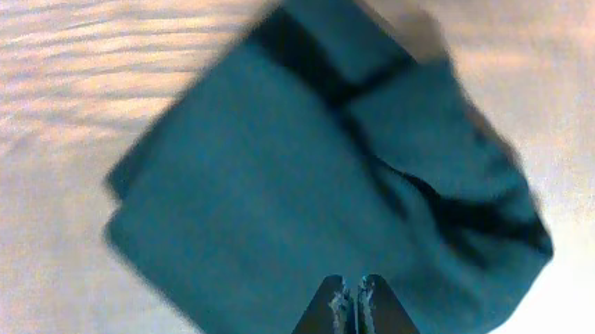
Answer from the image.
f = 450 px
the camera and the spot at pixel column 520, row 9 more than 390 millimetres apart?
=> No.
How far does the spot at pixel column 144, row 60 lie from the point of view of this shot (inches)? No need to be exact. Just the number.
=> 11
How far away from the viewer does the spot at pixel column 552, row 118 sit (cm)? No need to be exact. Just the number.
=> 24
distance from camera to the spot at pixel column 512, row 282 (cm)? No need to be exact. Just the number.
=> 24
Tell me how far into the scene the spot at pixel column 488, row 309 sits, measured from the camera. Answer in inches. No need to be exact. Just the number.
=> 10
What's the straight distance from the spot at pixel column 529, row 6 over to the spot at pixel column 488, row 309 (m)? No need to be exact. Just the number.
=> 0.17
